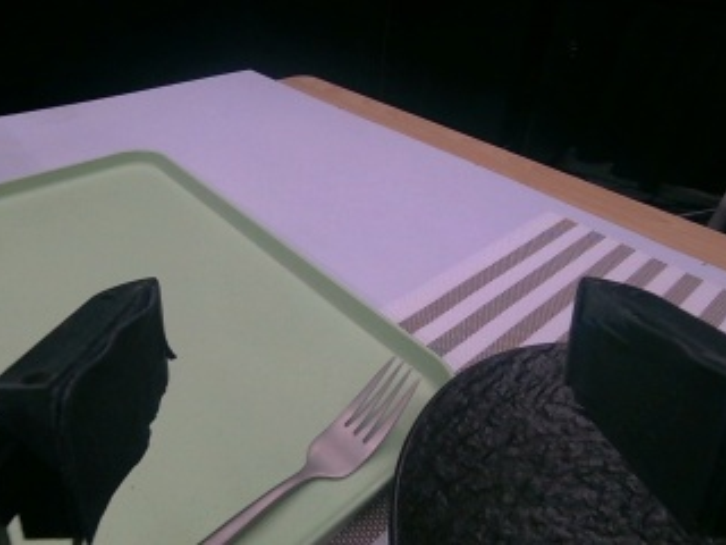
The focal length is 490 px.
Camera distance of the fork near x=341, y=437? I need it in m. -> 0.225
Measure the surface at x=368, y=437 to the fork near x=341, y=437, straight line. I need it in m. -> 0.013
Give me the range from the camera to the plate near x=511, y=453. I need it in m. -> 0.216
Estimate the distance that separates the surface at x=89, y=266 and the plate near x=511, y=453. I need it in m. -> 0.277
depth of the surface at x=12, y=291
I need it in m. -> 0.288
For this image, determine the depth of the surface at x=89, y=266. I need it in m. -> 0.314
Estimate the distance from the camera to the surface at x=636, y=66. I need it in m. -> 1.570
